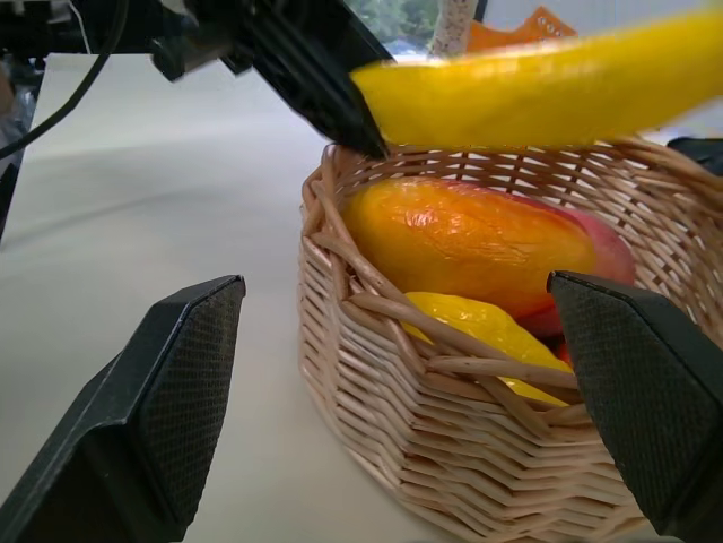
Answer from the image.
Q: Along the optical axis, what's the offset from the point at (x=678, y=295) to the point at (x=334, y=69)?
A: -57 millimetres
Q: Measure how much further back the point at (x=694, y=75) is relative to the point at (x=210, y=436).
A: 61 millimetres
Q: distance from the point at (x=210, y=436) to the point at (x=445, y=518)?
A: 128 millimetres
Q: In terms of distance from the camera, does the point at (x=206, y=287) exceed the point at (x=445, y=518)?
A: no
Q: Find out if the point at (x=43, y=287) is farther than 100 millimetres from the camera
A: yes
